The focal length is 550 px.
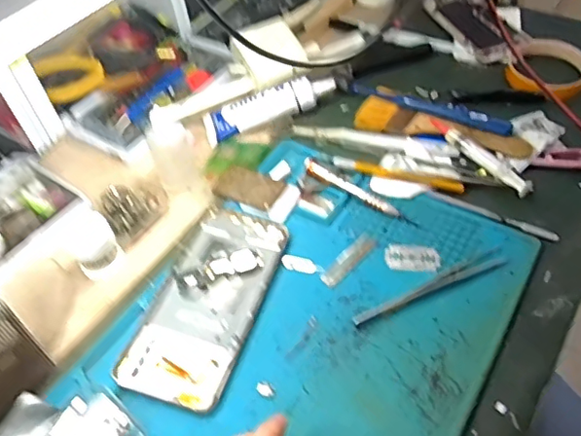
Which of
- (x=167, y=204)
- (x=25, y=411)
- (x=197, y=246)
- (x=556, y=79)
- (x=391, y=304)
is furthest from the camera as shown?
(x=556, y=79)

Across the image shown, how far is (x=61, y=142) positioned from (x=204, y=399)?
0.325 m

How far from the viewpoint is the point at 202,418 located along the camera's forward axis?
1.220 ft

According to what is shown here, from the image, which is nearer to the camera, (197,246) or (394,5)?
(197,246)

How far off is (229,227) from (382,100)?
20.8 cm

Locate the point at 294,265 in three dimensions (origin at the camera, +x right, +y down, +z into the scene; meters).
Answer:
(0.003, 0.038, 0.443)

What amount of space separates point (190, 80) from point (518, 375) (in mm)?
446

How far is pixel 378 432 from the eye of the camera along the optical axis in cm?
35.4

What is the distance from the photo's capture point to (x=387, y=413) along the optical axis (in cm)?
36.2

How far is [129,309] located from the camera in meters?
0.432

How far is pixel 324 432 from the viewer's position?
0.357 m

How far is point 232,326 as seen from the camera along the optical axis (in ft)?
1.346

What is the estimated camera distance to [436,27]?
0.642m

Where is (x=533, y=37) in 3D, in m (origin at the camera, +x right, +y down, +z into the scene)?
(0.269, -0.199, 0.595)

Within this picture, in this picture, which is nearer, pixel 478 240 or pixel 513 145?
pixel 478 240

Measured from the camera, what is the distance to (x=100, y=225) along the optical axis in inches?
17.70

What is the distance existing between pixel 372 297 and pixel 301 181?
0.430ft

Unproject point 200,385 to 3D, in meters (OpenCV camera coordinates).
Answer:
(-0.061, 0.114, 0.381)

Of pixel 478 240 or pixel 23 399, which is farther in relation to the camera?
pixel 478 240

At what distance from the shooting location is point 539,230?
44.0 cm

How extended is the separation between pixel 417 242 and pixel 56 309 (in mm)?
290

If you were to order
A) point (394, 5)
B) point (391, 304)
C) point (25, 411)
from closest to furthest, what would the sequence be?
point (25, 411)
point (391, 304)
point (394, 5)

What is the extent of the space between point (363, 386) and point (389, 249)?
0.383ft
